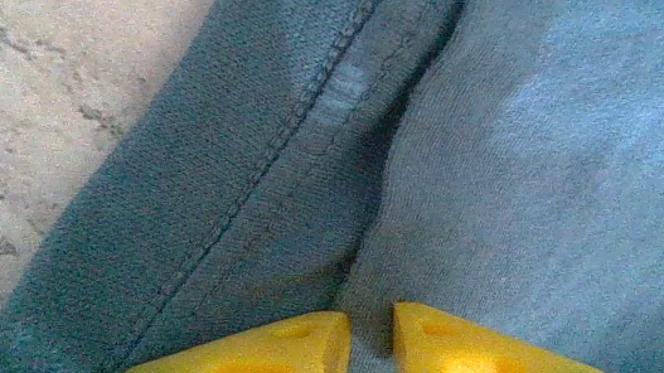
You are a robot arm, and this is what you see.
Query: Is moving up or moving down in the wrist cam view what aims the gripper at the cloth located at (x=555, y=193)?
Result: up
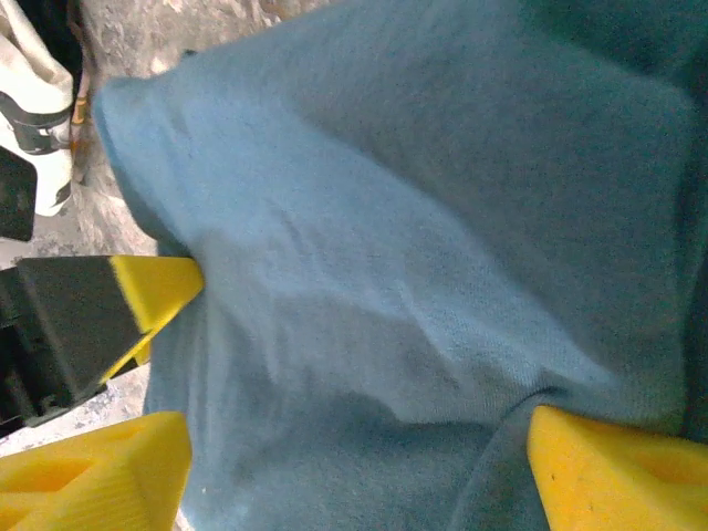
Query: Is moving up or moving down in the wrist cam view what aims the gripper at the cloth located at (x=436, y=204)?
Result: up
